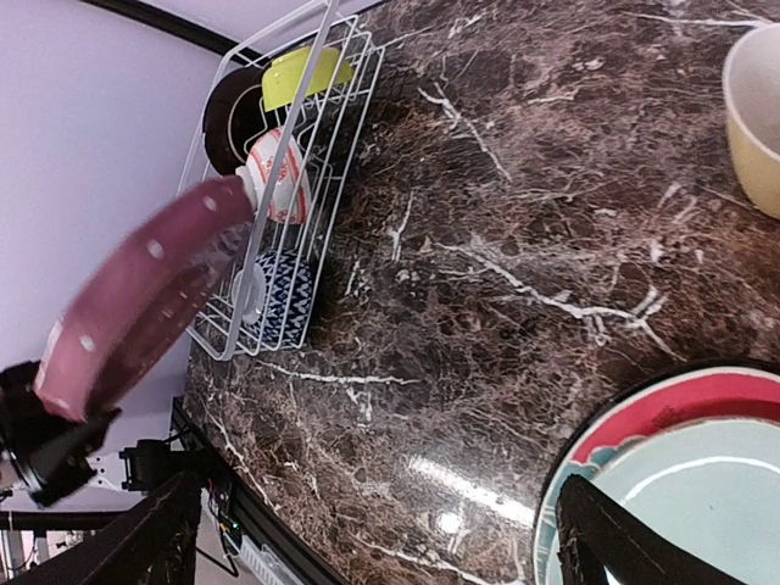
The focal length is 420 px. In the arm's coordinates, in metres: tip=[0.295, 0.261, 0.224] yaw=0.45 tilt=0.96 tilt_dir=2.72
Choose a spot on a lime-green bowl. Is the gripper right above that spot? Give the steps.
Lime-green bowl: pixel (299, 73)
Where the gripper would land: (584, 429)
Gap right in the image ≈ -0.207 m
Gap up in the image ≈ 0.337 m
Image right, in the arm's axes = (cos(yaw), sin(yaw)) = (cos(0.45), sin(0.45)) = (0.900, 0.435)
Image up, in the arm's axes = (-sin(yaw), cos(yaw)) = (-0.435, 0.900)
Move = gap right × image right + gap up × image up = -0.207 × (0.900, 0.435) + 0.337 × (-0.435, 0.900) = (-0.333, 0.213) m
Goal = tip + move = (0.295, 0.261) + (-0.333, 0.213) = (-0.038, 0.474) m
Length of the move = √((-0.333)² + 0.213²) = 0.395 m
Lined up (within 0.02 m)? 0.395 ≥ 0.02, so no
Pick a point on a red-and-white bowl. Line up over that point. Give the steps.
Red-and-white bowl: pixel (290, 191)
Where the gripper would land: (584, 429)
Gap right in the image ≈ -0.245 m
Gap up in the image ≈ 0.220 m
Image right, in the arm's axes = (cos(yaw), sin(yaw)) = (cos(0.45), sin(0.45)) = (0.900, 0.435)
Image up, in the arm's axes = (-sin(yaw), cos(yaw)) = (-0.435, 0.900)
Move = gap right × image right + gap up × image up = -0.245 × (0.900, 0.435) + 0.220 × (-0.435, 0.900) = (-0.316, 0.091) m
Goal = tip + move = (0.295, 0.261) + (-0.316, 0.091) = (-0.021, 0.352) m
Length of the move = √((-0.316)² + 0.091²) = 0.329 m
Lined up to begin with (within 0.02 m)? 0.329 ≥ 0.02, so no
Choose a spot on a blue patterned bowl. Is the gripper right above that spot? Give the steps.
Blue patterned bowl: pixel (274, 305)
Where the gripper would land: (584, 429)
Gap right in the image ≈ -0.294 m
Gap up in the image ≈ 0.116 m
Image right, in the arm's axes = (cos(yaw), sin(yaw)) = (cos(0.45), sin(0.45)) = (0.900, 0.435)
Image up, in the arm's axes = (-sin(yaw), cos(yaw)) = (-0.435, 0.900)
Move = gap right × image right + gap up × image up = -0.294 × (0.900, 0.435) + 0.116 × (-0.435, 0.900) = (-0.315, -0.023) m
Goal = tip + move = (0.295, 0.261) + (-0.315, -0.023) = (-0.020, 0.238) m
Length of the move = √((-0.315)² + (-0.023)²) = 0.316 m
Lined up (within 0.02 m)? 0.316 ≥ 0.02, so no
